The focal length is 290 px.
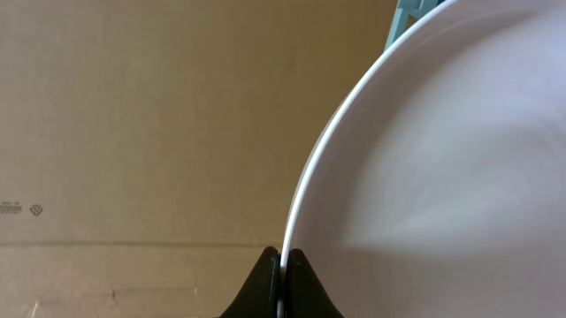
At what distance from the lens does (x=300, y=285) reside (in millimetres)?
67

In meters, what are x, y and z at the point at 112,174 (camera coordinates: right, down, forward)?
(-0.209, 0.018, 0.349)

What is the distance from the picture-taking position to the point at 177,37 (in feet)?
1.057

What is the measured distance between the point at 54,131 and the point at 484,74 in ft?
1.278

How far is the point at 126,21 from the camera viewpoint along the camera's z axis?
0.303m

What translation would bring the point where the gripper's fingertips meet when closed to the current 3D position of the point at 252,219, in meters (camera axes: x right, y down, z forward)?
(-0.046, 0.058, 0.343)

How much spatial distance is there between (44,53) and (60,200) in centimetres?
16.7

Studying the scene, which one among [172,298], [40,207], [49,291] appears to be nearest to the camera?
[40,207]

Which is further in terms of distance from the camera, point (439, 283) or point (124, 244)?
point (124, 244)

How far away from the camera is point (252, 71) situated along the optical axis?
0.361m

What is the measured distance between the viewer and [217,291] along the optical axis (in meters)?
0.466

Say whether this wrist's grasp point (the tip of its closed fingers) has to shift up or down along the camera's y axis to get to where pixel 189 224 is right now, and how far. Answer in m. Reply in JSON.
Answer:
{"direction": "down", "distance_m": 0.059}

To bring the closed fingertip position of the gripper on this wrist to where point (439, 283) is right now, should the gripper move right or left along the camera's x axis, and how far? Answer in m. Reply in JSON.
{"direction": "right", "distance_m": 0.073}

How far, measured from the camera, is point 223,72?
351 mm

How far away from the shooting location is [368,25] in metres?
0.385

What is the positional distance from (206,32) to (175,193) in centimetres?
20.8

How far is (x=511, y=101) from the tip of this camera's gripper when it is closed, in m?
0.118

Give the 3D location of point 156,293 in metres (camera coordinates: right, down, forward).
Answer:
(-0.191, 0.202, 0.429)

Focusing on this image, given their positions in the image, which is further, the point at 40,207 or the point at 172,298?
the point at 172,298

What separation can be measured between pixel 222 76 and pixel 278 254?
0.303 meters

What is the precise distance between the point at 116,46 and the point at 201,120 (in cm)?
11.9

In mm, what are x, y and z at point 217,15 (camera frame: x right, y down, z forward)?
(-76, -165, 327)

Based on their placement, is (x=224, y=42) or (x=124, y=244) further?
(x=124, y=244)

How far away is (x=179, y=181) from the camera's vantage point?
0.380 meters

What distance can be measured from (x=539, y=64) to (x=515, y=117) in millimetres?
24

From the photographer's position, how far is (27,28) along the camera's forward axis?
28.2cm

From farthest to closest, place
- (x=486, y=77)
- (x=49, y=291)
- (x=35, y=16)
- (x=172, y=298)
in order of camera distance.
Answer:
1. (x=172, y=298)
2. (x=49, y=291)
3. (x=35, y=16)
4. (x=486, y=77)
